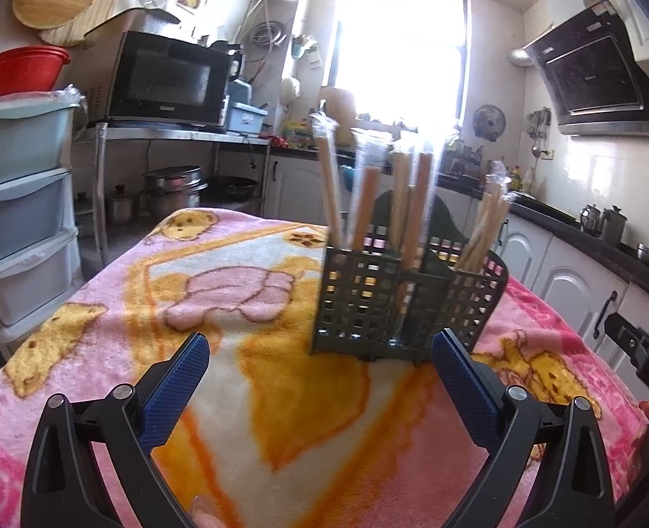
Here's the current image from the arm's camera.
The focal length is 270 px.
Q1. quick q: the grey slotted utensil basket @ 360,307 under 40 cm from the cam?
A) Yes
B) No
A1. A)

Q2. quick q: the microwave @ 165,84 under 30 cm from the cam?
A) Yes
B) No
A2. B)

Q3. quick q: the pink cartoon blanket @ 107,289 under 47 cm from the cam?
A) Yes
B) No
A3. A)

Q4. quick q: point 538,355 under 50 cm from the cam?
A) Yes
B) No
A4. A)

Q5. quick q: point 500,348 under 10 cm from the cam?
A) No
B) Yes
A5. A)

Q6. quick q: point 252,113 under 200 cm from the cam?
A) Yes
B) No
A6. A)

